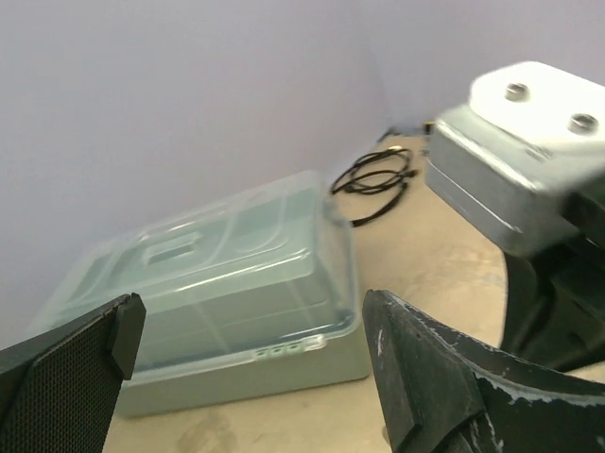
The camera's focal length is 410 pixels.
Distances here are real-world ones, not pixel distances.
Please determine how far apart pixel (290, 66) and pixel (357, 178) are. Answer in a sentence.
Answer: It comes to 27.0 centimetres.
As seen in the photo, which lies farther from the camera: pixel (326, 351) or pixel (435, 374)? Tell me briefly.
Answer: Farther: pixel (326, 351)
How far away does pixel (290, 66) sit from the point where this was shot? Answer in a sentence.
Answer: I'd say 82.8 centimetres.
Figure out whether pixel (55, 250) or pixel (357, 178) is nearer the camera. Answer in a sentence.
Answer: Pixel (55, 250) is closer.
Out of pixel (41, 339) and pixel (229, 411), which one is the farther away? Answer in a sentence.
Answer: I'd go with pixel (229, 411).
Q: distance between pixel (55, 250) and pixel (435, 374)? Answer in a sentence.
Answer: It's about 67.5 centimetres.
